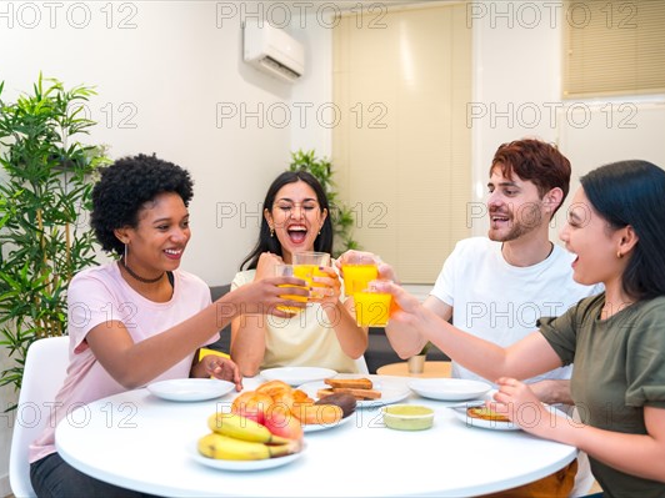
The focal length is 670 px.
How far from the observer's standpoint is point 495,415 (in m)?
1.45

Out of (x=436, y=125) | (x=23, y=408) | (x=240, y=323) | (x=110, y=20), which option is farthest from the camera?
(x=436, y=125)

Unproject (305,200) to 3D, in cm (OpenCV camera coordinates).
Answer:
(-10, -19, 259)

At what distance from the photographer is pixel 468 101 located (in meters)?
5.63

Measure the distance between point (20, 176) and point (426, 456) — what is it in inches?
94.8

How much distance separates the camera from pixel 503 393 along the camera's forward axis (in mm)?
1413

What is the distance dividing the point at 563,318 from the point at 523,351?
0.14 m

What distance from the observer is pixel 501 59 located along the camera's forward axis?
17.9 ft

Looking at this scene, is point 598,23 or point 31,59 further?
point 598,23

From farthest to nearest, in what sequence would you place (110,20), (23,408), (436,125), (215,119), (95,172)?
(436,125) > (215,119) > (110,20) > (95,172) > (23,408)

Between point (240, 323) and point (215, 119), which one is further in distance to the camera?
point (215, 119)

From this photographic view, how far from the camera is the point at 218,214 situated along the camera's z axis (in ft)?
16.1

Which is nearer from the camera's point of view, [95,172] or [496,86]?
[95,172]

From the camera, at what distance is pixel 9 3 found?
10.5 ft

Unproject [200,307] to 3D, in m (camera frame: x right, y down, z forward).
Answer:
(-0.42, 0.19, 2.12)

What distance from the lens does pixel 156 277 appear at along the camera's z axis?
2.00 meters

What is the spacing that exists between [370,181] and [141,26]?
2540mm

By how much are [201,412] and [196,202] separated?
318cm

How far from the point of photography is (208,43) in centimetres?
478

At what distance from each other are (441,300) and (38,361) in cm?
128

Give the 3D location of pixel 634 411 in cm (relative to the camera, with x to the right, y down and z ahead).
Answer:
(60, 32, 133)

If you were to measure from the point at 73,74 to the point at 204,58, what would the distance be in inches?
52.8

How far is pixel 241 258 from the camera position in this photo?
5269 millimetres
